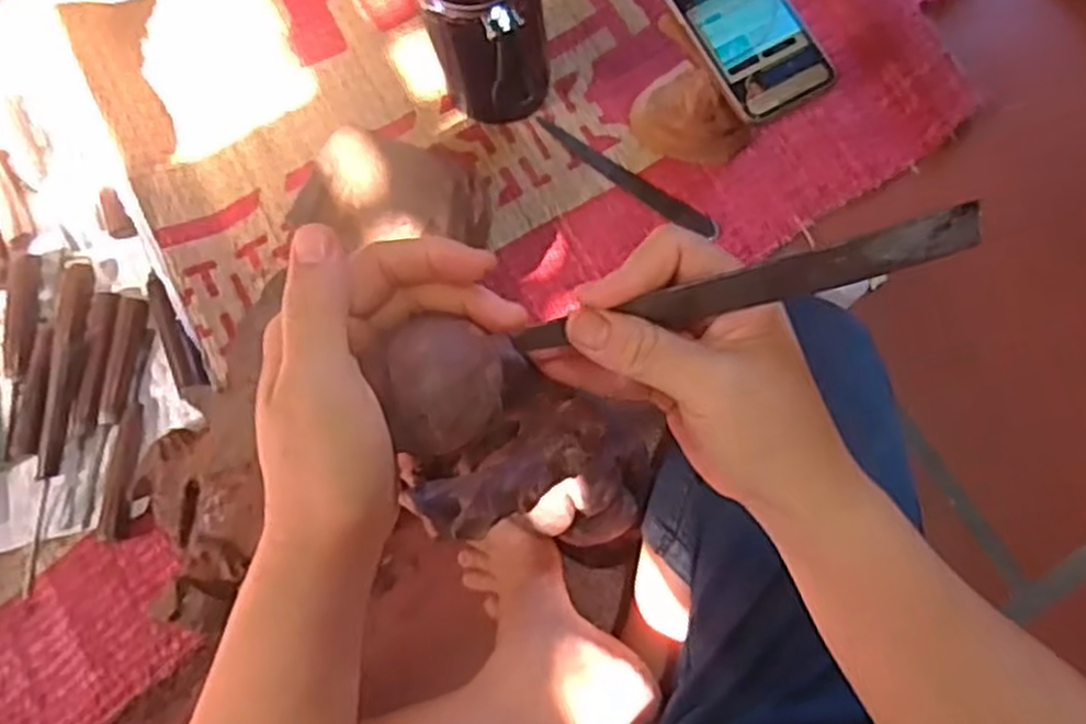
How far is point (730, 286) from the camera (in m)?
0.302
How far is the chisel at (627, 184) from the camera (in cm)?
76.9
